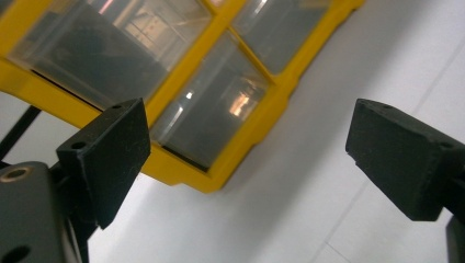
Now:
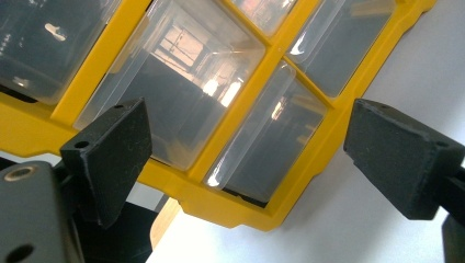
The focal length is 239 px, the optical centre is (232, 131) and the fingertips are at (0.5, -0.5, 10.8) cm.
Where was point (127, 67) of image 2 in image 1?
[69, 8]
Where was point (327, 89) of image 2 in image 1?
[269, 66]
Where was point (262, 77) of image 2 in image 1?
[207, 43]
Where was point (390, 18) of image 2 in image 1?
[327, 10]
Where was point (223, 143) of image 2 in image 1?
[165, 102]
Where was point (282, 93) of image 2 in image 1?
[225, 62]
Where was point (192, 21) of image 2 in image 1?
out of view
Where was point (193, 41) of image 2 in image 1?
out of view
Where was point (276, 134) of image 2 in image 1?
[219, 102]
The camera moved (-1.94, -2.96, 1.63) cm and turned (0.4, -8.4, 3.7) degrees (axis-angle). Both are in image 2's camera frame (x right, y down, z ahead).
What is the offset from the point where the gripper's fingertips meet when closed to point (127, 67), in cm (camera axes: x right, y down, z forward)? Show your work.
Match in image 1: (69, 8)
Lens distortion: small
With the camera's turn undone = (69, 8) rotated by (-0.4, 8.4, -3.7) degrees = (110, 29)
Disparity in y = 29 − 67 = -38 px
Pixels from centre = 29 − 131 = -102 px
Depth = (focal length × move down − pixels from centre × move ahead) / disparity = (239 × (-2.96) − (-102) × 1.63) / (-38) = (-707.44 − (-166.26)) / (-38) = -541.18 / (-38) = 14.2 cm
Right of the camera = (x − centre x) × depth / focal length = (127 − 232) × 14.2 / 239 = -6.2 cm
Down from the camera = (y − centre y) × depth / focal length = (67 − 131) × 14.2 / 239 = -3.8 cm
Offset = (right, down, depth) − fingertips = (-6.2, -3.8, 14.2) − (0.5, -0.5, 10.8) = (-6.7, -3.3, 3.4) cm
Between the fingers? no
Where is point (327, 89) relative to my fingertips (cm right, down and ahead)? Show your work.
Match in image 1: (269, 66)
Lens distortion: small
With the camera's turn undone = (269, 66) rotated by (-0.4, 8.4, -3.7) degrees = (301, 62)
Disparity in y = 62 − 89 = -27 px
Pixels from centre = 62 − 131 = -69 px
Depth = (focal length × move down − pixels from centre × move ahead) / disparity = (239 × (-2.96) − (-69) × 1.63) / (-27) = (-707.44 − (-112.47)) / (-27) = -594.97 / (-27) = 22.0 cm
Right of the camera = (x − centre x) × depth / focal length = (327 − 232) × 22.0 / 239 = 8.7 cm
Down from the camera = (y − centre y) × depth / focal length = (89 − 131) × 22.0 / 239 = -3.9 cm
Offset = (right, down, depth) − fingertips = (8.7, -3.9, 22.0) − (0.5, -0.5, 10.8) = (8.2, -3.4, 11.2) cm
Between the fingers? no
